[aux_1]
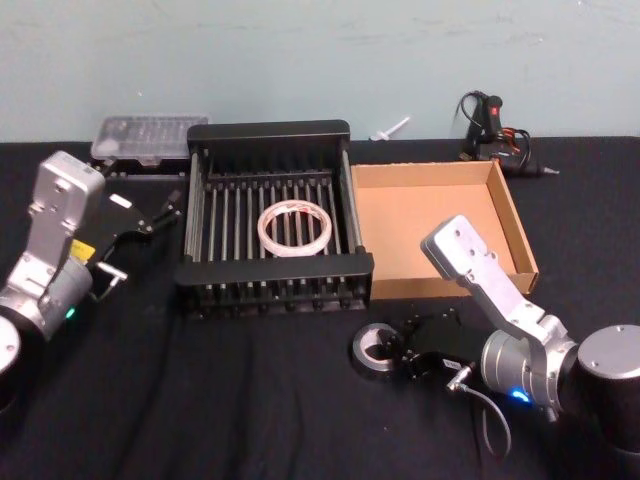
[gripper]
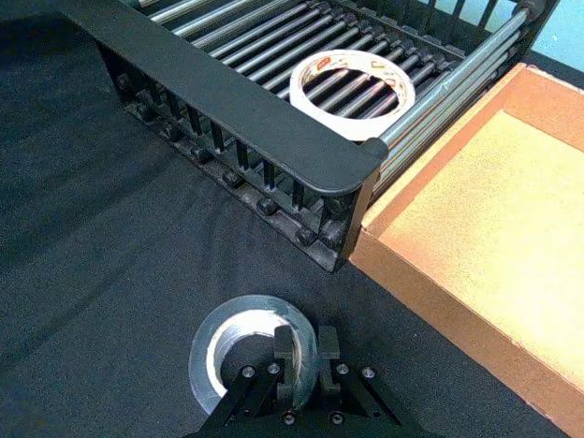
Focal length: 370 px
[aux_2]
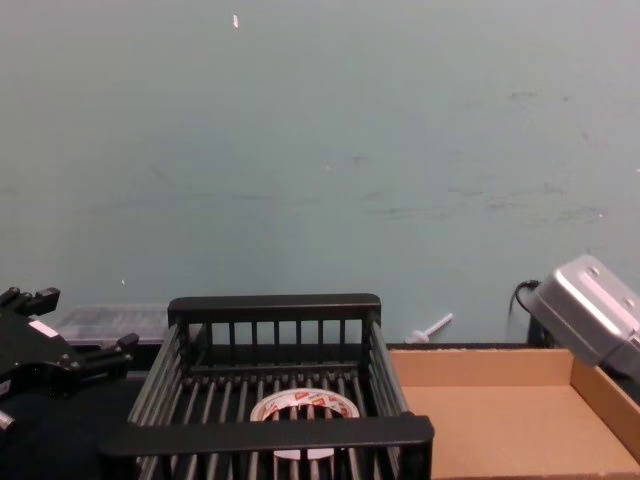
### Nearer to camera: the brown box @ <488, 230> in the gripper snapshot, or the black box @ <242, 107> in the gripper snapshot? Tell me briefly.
The black box is closest.

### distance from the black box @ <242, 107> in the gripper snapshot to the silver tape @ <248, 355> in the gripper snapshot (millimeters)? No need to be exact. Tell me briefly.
Straight line: 121 mm.

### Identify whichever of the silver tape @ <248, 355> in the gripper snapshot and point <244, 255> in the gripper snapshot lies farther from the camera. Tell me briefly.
The farther one is point <244, 255> in the gripper snapshot.

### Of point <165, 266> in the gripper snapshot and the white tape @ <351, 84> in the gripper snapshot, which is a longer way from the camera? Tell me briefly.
the white tape @ <351, 84> in the gripper snapshot

